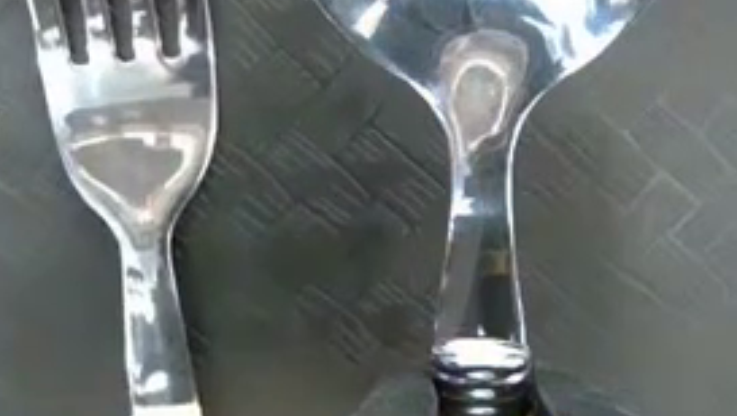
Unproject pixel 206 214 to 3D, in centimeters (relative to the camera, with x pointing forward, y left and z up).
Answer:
(13.0, 2.4, -0.1)

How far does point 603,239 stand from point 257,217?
0.054m

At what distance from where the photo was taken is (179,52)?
4.90 inches

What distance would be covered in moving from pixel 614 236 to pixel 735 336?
1.11 inches

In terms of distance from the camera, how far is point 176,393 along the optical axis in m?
0.126

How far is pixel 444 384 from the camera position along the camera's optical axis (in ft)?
0.314

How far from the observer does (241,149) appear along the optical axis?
0.129 metres

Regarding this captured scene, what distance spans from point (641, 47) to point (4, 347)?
105 mm

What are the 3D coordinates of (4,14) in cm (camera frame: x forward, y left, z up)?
(12.3, 5.0, 2.6)

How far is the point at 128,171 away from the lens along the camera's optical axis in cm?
12.3

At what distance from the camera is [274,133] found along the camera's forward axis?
0.129m

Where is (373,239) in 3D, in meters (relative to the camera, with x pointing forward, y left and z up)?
(0.133, -0.001, -0.005)

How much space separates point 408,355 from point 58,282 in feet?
0.175

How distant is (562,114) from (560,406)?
2.22 inches

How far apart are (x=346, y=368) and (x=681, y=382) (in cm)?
5.6

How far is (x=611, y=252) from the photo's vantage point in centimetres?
13.7

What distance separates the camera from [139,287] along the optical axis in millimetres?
124

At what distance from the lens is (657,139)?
13.5 centimetres
